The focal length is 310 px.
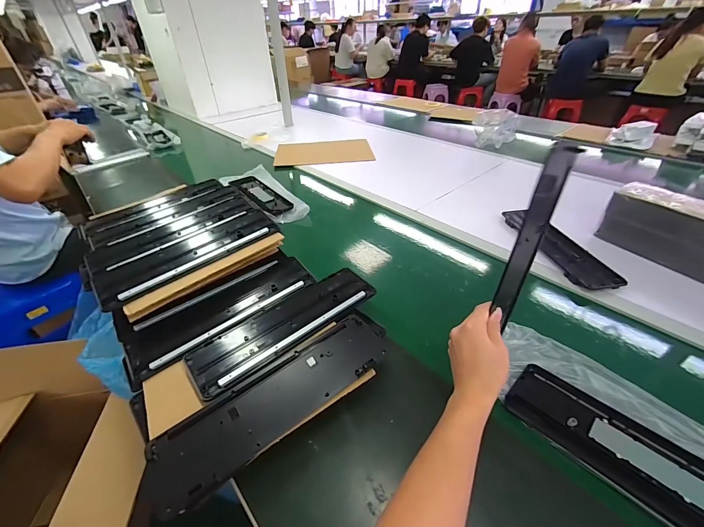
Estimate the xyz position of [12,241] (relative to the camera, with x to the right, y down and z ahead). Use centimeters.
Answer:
(-104.5, -6.8, 95.0)

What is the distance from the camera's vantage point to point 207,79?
2062mm

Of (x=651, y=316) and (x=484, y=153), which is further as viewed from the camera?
(x=484, y=153)

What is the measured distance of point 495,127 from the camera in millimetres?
1497

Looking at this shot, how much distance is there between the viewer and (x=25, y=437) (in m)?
0.87

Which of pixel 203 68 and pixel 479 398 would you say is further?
pixel 203 68

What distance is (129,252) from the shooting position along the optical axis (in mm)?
665

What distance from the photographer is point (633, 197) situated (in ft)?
2.53

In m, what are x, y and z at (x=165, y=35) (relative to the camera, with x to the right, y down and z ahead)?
(-1.157, -1.419, 1.918)

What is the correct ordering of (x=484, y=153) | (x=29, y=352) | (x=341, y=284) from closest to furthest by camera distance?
(x=341, y=284) < (x=29, y=352) < (x=484, y=153)

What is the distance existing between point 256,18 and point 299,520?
276.5 cm

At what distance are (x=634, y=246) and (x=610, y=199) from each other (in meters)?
0.21

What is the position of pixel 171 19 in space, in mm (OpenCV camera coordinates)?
(-1068, -1446, 1829)

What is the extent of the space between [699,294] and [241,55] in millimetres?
2673

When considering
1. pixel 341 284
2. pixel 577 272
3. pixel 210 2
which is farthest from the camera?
pixel 210 2

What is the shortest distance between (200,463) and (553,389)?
54.1cm

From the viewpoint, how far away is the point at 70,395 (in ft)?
3.13

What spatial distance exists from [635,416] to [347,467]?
44.4 centimetres

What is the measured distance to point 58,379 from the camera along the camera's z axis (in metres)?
0.93

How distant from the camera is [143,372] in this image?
513mm

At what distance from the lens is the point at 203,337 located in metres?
0.56

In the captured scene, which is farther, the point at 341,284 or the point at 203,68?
the point at 203,68

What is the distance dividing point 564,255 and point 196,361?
87.3cm
